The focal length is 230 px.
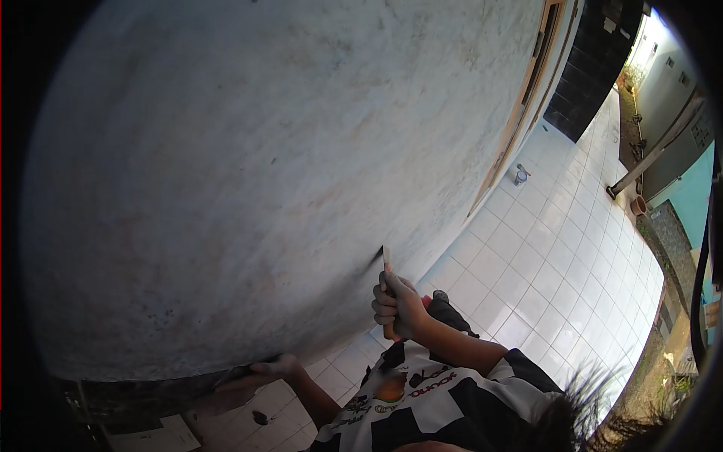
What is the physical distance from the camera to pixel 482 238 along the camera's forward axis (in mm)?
1968

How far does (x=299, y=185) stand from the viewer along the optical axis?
14.9 centimetres

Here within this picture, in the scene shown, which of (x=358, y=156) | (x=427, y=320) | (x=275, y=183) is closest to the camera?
(x=275, y=183)

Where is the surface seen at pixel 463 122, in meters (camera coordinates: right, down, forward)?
(0.133, -0.162, 0.299)

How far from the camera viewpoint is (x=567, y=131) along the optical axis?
2122 mm

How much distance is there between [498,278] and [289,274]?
208.5cm

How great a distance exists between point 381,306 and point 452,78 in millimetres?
355

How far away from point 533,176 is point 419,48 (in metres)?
2.656

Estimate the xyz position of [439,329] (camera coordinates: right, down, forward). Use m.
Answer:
(0.116, 0.174, 0.373)

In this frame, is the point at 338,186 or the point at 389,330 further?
the point at 389,330

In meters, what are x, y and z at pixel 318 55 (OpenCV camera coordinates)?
(-0.028, -0.087, 0.088)

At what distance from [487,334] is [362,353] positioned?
1142 mm

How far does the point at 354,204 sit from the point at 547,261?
238.4cm

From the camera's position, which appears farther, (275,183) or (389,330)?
(389,330)

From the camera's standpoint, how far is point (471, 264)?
1.946 m

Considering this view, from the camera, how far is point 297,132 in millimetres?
116

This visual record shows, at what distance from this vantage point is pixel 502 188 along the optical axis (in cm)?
204.4

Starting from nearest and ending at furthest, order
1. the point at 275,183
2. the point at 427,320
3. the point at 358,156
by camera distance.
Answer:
the point at 275,183, the point at 358,156, the point at 427,320

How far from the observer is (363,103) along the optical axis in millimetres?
138

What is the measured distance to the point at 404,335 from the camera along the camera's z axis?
0.384m

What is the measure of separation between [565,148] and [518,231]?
1528 mm

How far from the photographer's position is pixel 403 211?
14.65 inches

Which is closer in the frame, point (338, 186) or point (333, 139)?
point (333, 139)
